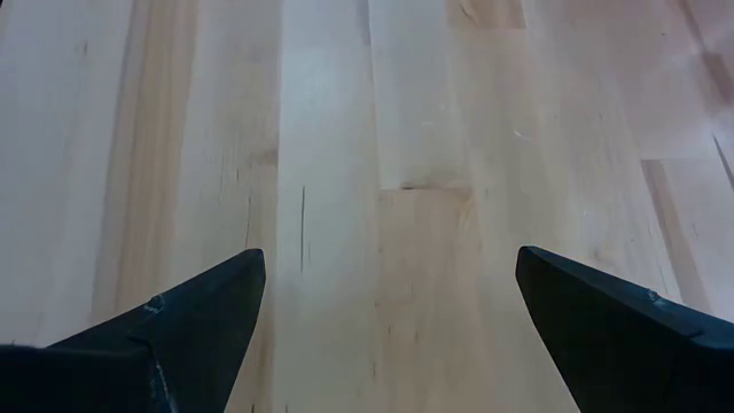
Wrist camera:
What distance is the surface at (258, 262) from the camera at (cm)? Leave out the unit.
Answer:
10.2
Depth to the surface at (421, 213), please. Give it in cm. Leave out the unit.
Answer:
16.8
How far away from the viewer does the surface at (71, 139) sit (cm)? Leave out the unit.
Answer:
16.9
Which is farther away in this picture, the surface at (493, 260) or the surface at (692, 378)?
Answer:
surface at (493, 260)
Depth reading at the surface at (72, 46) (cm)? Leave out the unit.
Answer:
18.4
